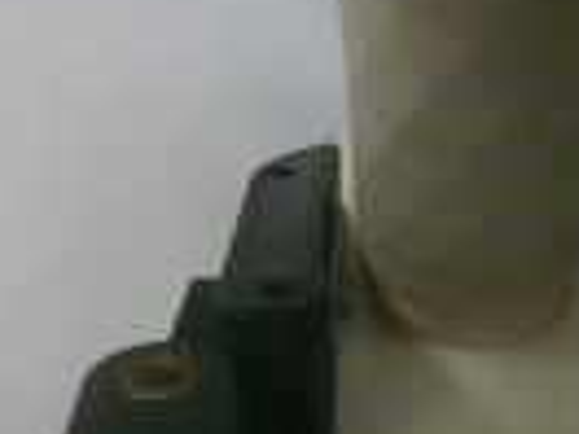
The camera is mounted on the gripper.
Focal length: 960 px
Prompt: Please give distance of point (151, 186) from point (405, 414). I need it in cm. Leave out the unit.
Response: 13.3

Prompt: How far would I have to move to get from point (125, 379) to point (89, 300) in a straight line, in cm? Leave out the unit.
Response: 13.0

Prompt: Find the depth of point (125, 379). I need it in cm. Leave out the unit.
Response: 7.4

